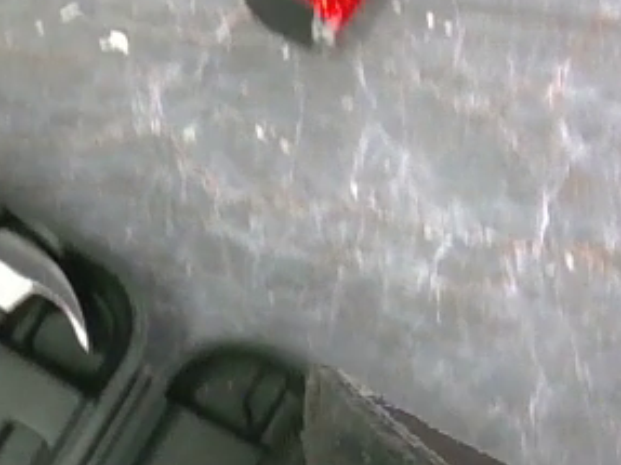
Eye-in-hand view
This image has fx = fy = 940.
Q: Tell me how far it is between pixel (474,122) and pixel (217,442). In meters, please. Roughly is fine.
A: approximately 0.15 m
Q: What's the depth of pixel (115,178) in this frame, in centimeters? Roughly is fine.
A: approximately 35 cm
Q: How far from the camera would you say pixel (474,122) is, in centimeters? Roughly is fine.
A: approximately 37 cm
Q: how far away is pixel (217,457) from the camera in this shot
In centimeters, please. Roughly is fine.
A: approximately 32 cm
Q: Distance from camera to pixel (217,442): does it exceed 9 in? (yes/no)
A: yes
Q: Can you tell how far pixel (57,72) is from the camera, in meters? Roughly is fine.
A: approximately 0.35 m
